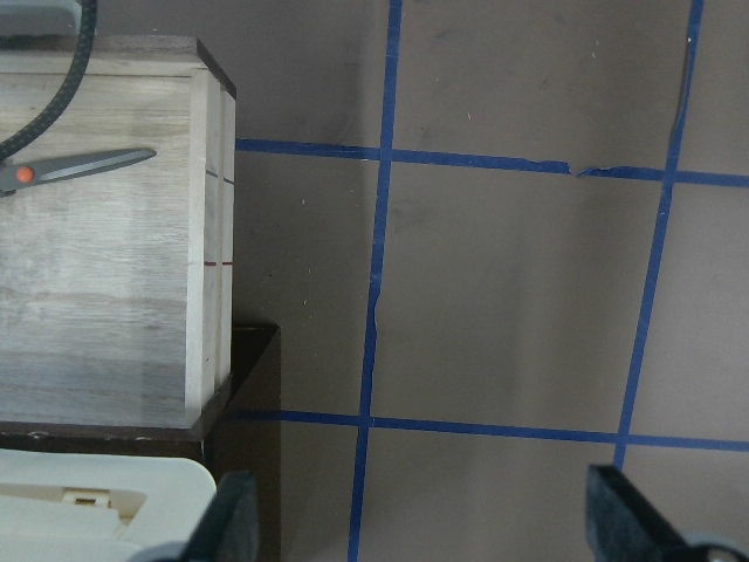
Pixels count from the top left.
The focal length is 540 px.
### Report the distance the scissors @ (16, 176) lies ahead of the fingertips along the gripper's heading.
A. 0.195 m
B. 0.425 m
A. 0.195 m

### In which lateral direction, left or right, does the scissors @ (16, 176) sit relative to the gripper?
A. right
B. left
B. left

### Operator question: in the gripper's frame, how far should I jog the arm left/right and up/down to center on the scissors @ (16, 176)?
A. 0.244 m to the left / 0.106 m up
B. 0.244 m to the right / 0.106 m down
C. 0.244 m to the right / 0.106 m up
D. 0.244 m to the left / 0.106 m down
A. 0.244 m to the left / 0.106 m up

